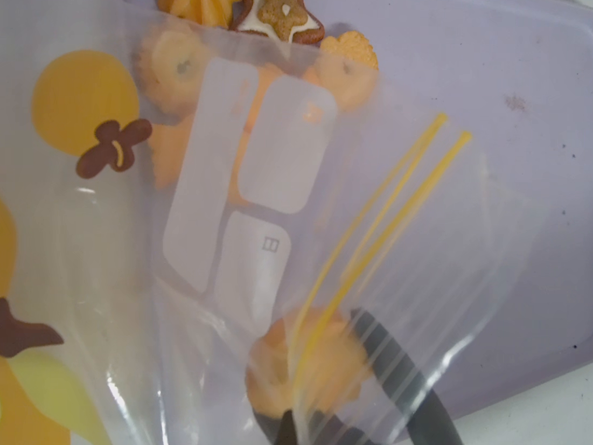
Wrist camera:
Determine the distance from the resealable bag near (130,208) to point (150,431). ~4.0 inches
farther from camera: point (338,96) or the resealable bag near (130,208)? point (338,96)
Work out how far point (33,93) is from point (441,55). ~9.6 inches
Please tell me whether point (33,93) or point (150,431) is farther from the camera. point (150,431)
